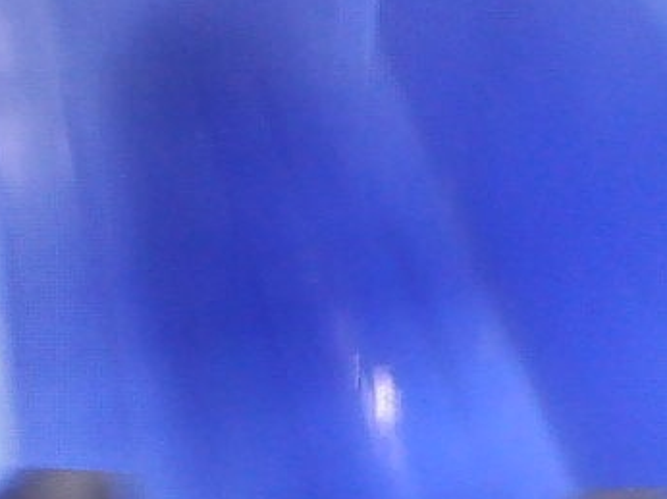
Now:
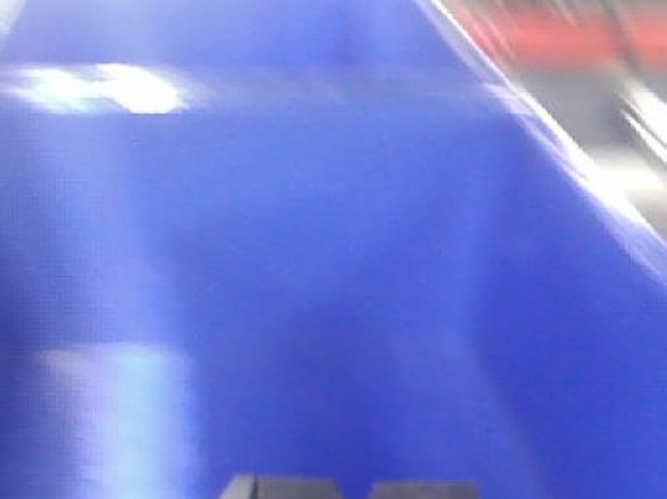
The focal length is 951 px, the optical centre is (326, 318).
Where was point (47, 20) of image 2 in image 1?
out of view
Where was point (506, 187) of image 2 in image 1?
out of view
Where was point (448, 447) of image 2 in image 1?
[350, 264]
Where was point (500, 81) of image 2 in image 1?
out of view
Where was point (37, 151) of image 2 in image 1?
out of view
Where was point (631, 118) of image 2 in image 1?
out of view
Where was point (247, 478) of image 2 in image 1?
moved
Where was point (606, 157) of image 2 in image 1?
out of view
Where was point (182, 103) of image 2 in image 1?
out of view
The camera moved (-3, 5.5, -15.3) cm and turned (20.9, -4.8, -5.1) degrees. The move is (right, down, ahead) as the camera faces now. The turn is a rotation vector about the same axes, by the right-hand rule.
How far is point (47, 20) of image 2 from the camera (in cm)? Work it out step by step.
In image 1: out of view, so can't triangulate
Depth: about 86.5 cm
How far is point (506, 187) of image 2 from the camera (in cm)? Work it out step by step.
In image 1: out of view, so can't triangulate
Depth: about 58.6 cm
